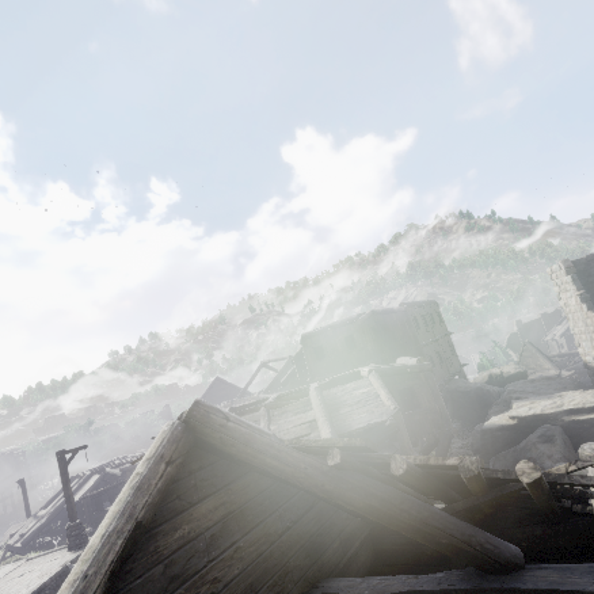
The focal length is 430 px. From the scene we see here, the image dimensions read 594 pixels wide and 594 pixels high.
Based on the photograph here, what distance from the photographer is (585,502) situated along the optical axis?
266 inches

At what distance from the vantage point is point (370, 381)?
56.0ft

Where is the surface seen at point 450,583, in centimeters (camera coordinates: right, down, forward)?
(204, 377, 559)

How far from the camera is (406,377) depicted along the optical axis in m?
17.5

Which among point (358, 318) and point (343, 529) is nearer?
point (343, 529)

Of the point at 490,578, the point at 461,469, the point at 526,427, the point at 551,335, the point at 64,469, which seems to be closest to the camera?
the point at 461,469

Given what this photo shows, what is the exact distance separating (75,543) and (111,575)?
73.5 ft

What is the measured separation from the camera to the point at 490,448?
19062 millimetres

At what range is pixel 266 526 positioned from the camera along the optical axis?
21.1ft

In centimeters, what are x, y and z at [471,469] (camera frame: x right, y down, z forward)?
(190, 187, 455)

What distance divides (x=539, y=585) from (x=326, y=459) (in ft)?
9.52

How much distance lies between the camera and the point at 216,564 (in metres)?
5.55

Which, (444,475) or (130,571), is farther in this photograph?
(444,475)

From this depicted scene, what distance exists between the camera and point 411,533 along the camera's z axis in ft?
17.9

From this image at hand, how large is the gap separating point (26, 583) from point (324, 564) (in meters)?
18.7

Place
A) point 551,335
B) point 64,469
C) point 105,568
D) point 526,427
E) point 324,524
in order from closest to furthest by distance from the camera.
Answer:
1. point 105,568
2. point 324,524
3. point 526,427
4. point 64,469
5. point 551,335

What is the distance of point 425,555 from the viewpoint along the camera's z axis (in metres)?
8.19

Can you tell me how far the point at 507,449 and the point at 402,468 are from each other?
1660 centimetres

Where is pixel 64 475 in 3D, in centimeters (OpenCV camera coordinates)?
(-1166, 910, 2330)

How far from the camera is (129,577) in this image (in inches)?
184

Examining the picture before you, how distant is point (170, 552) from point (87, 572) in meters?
1.10

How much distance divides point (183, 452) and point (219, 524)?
1.18 meters

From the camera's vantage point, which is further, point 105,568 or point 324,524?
point 324,524
